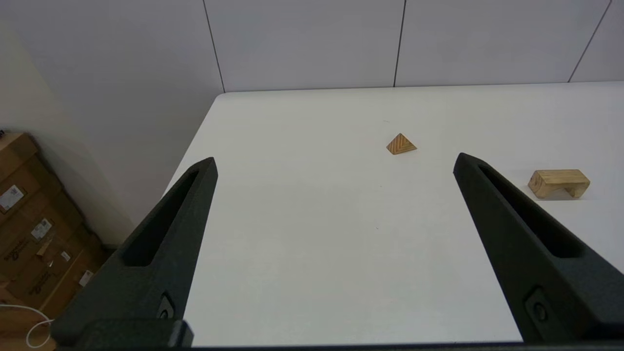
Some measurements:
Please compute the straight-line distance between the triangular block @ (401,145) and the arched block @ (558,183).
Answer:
22.6 centimetres.
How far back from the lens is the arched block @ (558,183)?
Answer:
42.1 centimetres.
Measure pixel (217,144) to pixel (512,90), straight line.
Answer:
64.3 centimetres.
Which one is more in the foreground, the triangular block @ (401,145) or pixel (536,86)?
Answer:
The triangular block @ (401,145).
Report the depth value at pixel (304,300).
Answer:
34.0 centimetres.
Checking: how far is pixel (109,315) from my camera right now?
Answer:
6.1 centimetres.
